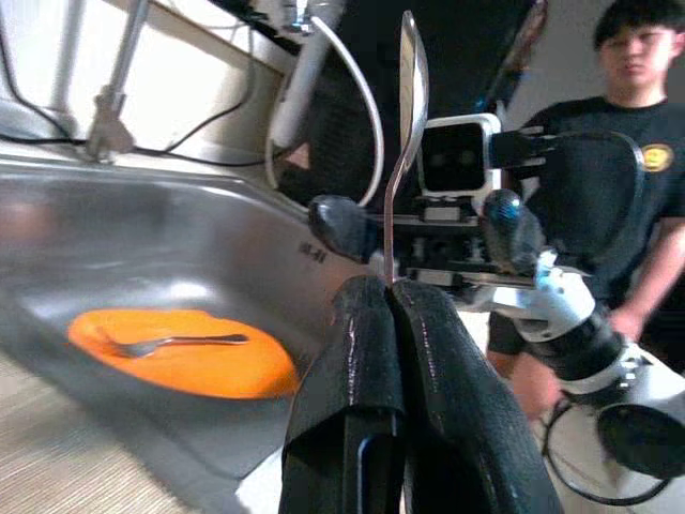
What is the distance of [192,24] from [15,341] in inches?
20.56

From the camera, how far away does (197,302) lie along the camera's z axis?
654 mm

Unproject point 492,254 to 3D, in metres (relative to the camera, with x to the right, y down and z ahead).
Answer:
(0.068, -0.003, 0.195)

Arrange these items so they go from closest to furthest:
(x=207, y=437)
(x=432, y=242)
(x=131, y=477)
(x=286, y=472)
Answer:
(x=286, y=472) < (x=131, y=477) < (x=207, y=437) < (x=432, y=242)

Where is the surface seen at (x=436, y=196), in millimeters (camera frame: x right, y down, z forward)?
(59, -41, 274)

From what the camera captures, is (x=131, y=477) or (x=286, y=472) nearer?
(x=286, y=472)

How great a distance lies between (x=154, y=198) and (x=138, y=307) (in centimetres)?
14.9

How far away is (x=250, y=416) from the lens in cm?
23.6

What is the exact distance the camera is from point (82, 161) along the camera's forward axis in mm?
493

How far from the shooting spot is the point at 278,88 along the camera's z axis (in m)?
0.815

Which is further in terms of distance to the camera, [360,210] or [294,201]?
[294,201]

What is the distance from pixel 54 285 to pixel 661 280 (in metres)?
1.177

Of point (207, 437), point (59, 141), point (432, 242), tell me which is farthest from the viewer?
point (59, 141)

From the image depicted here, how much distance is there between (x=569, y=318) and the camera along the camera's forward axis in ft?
1.043

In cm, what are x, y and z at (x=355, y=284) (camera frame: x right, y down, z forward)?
(0.3, 0.5, 9.8)

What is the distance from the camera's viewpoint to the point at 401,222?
0.265 meters

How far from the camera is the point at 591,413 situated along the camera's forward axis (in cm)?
33.9

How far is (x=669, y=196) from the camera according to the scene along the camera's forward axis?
0.952 m

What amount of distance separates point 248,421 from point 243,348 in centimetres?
30.0

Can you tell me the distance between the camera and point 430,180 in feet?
0.895

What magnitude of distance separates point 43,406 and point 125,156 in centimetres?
47.5

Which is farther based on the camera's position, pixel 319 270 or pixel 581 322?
pixel 319 270

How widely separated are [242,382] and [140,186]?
0.917 feet
